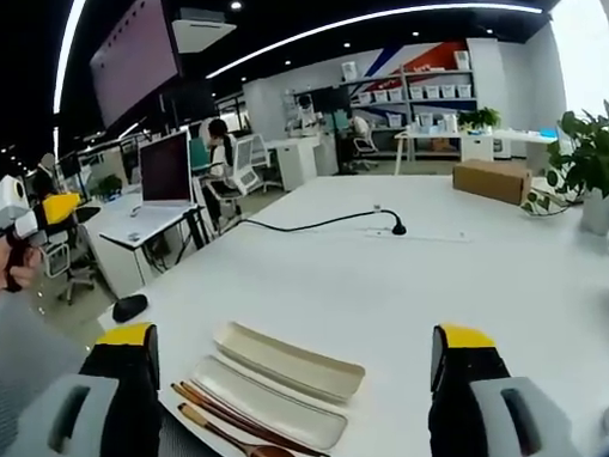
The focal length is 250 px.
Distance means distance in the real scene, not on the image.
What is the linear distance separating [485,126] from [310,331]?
380.4 cm

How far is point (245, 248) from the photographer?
71.0 centimetres

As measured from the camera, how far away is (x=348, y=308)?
422mm

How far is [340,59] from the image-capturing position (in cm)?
565.1

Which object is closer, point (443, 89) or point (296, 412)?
point (296, 412)

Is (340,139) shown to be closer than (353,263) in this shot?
No

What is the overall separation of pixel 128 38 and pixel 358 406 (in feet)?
3.717

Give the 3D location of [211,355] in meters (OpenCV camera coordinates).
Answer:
(-0.147, 0.208, 0.352)

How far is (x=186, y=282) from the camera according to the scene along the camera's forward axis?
0.575 meters

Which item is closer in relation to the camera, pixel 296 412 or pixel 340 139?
pixel 296 412

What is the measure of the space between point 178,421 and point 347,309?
326 mm

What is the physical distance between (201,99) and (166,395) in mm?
2434

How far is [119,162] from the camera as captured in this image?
3513 mm

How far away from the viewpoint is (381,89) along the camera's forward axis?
5614 millimetres

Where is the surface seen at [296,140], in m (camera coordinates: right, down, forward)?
(-0.140, -1.596, 4.410)

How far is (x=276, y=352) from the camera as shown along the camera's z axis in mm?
348

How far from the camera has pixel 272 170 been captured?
468.8 centimetres

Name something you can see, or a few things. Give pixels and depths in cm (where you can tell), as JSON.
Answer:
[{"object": "white table", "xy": [468, 284], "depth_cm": 40.1}, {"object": "cardboard box", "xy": [492, 180], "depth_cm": 70.7}, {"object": "black cable", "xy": [399, 227]}, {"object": "cutlery case", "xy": [267, 402], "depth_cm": 26.9}, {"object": "black mouse", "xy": [129, 306], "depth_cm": 45.4}, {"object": "potted plant", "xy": [602, 165]}]
